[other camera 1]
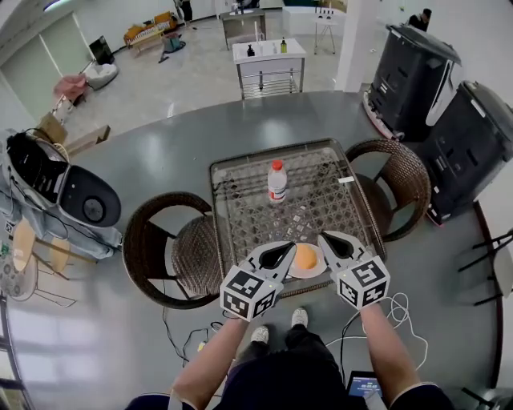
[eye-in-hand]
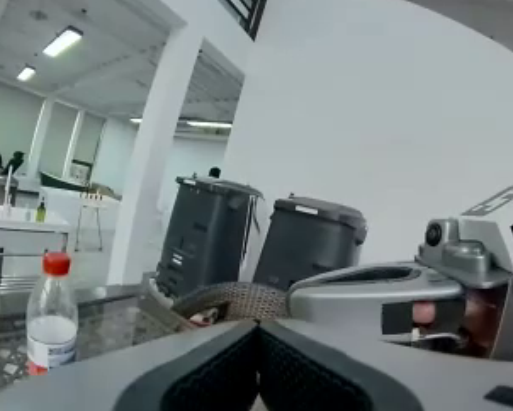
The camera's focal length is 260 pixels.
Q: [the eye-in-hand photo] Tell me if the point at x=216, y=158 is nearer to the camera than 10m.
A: yes
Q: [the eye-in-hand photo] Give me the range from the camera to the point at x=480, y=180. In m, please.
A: 1.53
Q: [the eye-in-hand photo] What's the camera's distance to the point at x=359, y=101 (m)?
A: 2.01
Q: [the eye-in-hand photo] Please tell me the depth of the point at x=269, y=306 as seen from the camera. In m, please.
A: 0.89
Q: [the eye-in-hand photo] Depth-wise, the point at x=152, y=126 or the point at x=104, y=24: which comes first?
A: point at x=152, y=126
